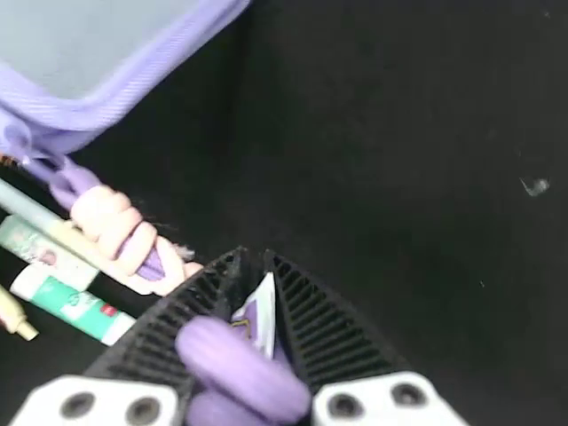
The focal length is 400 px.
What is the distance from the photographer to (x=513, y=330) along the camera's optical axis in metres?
0.312

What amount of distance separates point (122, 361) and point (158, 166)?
19.4 cm

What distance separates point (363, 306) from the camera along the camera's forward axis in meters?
0.289

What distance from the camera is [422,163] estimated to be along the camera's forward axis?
0.980ft

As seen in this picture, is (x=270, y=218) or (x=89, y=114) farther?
(x=270, y=218)

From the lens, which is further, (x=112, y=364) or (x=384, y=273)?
(x=384, y=273)

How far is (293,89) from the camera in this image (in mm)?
281

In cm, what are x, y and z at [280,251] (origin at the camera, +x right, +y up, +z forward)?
(0.1, -3.0, 27.8)

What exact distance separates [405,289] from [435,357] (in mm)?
56

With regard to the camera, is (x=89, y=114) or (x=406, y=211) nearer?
(x=89, y=114)

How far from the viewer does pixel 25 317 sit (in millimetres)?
249

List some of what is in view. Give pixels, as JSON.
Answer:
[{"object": "pink charm", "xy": [112, 221]}]

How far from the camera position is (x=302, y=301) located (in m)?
0.111

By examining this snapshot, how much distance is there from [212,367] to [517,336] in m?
0.311

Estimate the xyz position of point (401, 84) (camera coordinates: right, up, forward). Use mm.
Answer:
(90, 90, 296)

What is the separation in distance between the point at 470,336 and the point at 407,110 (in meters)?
0.176

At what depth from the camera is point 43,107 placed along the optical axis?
154 mm

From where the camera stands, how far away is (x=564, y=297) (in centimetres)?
32.1
